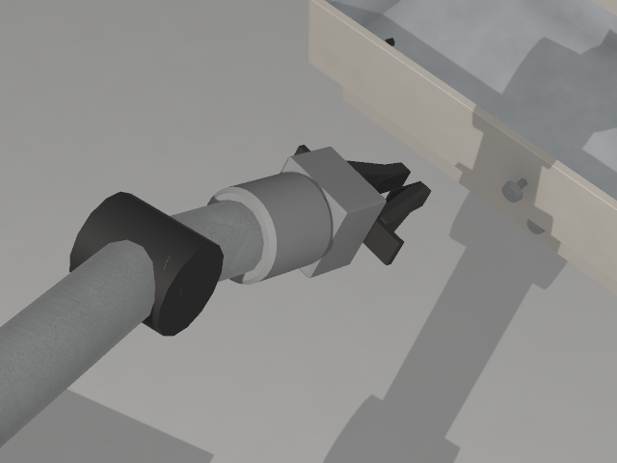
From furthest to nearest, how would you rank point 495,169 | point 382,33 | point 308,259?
point 382,33, point 495,169, point 308,259

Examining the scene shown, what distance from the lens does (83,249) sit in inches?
32.03

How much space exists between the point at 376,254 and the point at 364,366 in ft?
3.947

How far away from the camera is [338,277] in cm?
222.4

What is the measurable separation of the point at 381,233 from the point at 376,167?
6.7 cm

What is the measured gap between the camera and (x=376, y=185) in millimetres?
983

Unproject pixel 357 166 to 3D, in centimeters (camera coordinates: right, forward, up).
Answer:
(3.1, 97.9, 4.1)

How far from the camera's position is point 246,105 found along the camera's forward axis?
2.423 metres

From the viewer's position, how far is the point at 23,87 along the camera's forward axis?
244.3cm

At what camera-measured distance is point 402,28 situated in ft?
7.032

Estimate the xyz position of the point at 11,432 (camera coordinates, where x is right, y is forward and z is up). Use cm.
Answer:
(-13.2, 69.1, -8.9)

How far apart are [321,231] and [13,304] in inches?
53.79

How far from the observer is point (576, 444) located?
2061mm

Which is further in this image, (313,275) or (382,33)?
(382,33)

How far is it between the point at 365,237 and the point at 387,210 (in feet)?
0.073

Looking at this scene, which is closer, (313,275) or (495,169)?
(313,275)

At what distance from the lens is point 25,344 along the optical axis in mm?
709

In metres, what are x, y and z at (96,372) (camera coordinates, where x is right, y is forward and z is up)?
(-0.288, 2.123, -0.192)

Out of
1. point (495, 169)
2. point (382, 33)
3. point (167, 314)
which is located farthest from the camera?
point (382, 33)

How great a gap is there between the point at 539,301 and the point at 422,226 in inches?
8.17

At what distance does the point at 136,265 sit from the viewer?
2.591ft

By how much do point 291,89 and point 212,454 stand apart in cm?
66.0

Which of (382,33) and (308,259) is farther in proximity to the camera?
(382,33)
